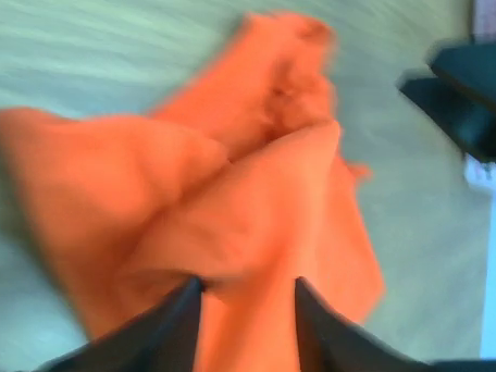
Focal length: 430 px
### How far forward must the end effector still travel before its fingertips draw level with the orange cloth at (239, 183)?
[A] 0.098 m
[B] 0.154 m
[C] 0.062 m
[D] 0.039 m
C

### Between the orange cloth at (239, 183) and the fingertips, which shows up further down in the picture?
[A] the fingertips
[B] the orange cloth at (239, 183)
A

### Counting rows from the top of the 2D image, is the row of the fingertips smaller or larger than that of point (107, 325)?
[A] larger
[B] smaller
B

